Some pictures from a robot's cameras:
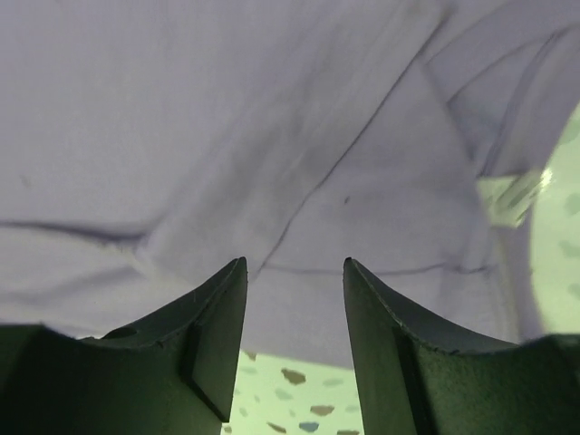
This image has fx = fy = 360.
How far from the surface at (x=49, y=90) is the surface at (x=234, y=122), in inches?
5
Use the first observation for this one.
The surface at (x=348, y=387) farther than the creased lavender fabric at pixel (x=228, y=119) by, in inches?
3
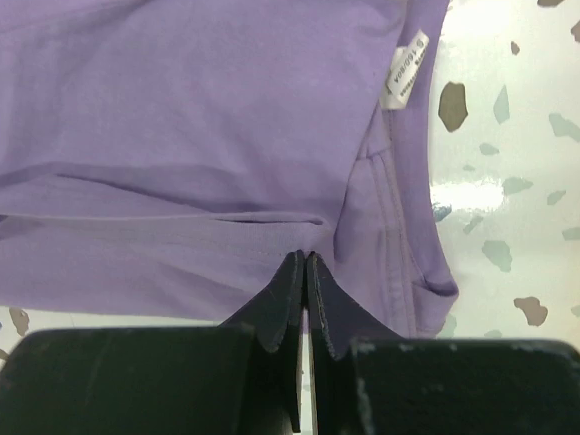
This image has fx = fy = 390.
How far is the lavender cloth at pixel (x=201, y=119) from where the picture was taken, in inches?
7
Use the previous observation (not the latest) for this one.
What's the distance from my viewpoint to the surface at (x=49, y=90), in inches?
9
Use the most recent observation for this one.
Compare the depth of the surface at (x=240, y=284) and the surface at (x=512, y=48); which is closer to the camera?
surface at (x=512, y=48)
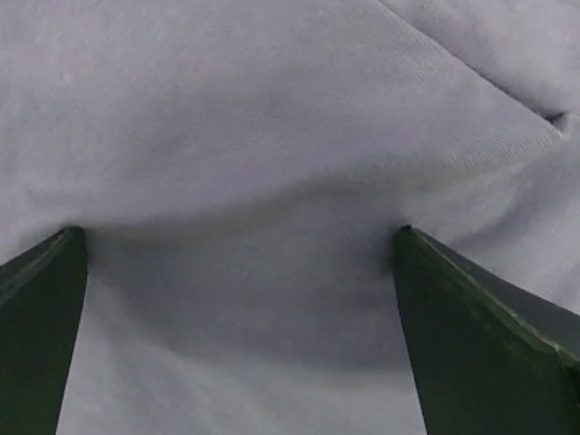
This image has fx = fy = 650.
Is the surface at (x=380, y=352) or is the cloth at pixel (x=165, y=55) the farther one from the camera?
surface at (x=380, y=352)
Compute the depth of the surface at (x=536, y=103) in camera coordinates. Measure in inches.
5
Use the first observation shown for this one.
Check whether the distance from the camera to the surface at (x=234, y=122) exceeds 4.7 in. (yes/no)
yes
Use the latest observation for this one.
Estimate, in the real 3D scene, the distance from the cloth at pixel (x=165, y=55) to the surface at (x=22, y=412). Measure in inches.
3
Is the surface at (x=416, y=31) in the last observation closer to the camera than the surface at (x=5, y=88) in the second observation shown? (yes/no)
yes
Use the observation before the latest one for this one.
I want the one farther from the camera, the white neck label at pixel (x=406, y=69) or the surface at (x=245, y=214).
surface at (x=245, y=214)
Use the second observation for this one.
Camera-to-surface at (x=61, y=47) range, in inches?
7
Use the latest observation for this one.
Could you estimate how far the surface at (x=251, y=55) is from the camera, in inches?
5
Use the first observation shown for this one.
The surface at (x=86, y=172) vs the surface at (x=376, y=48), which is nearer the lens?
surface at (x=376, y=48)
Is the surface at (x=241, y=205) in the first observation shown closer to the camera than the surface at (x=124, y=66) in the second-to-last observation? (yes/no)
no
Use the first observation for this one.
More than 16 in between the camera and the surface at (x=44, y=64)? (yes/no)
no
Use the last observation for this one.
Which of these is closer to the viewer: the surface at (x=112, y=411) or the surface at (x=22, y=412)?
surface at (x=22, y=412)
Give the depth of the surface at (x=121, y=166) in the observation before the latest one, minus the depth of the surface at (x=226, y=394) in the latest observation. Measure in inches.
1
